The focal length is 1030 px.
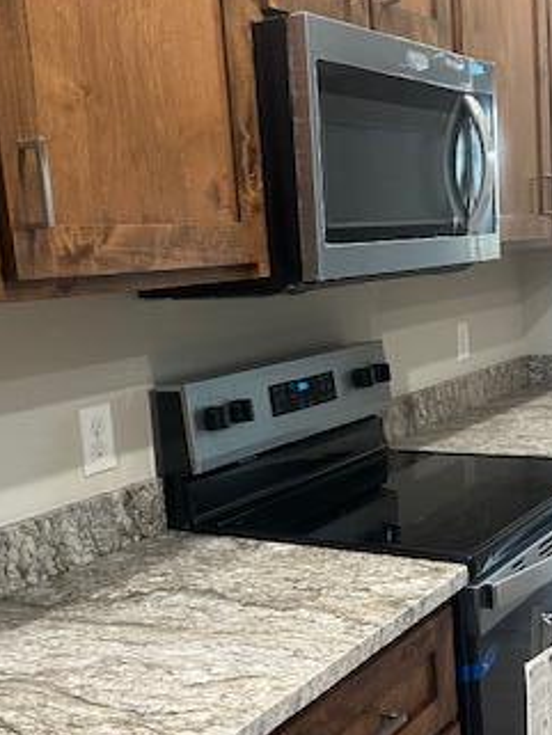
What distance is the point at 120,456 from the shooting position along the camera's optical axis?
176 cm

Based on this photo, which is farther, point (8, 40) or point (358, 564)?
point (358, 564)

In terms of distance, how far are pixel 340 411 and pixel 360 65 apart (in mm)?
769

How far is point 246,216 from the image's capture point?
5.10 feet

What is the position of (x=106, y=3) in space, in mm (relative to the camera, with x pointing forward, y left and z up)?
(1306, 210, 451)

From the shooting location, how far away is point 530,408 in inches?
113

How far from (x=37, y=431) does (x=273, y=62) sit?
0.67 metres

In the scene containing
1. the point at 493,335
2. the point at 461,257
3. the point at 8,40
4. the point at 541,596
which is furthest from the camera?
the point at 493,335

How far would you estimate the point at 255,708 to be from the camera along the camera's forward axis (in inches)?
42.5

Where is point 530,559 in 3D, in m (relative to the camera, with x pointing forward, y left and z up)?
(1.67, -0.42, -0.31)

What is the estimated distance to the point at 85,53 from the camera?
127 cm

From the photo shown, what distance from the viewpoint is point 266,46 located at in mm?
1578

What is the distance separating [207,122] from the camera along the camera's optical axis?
1.48 metres

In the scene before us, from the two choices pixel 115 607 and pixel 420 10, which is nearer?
pixel 115 607

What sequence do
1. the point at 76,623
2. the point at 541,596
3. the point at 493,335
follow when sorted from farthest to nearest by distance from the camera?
the point at 493,335
the point at 541,596
the point at 76,623

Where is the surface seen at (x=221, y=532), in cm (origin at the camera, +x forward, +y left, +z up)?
(178, 10, -29)

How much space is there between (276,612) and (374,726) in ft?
0.64

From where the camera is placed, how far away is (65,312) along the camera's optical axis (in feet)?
5.51

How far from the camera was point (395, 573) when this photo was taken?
4.91ft

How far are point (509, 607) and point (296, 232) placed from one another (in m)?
0.67

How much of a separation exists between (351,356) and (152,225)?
0.96 meters

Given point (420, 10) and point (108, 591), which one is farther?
point (420, 10)

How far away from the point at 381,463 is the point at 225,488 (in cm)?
52
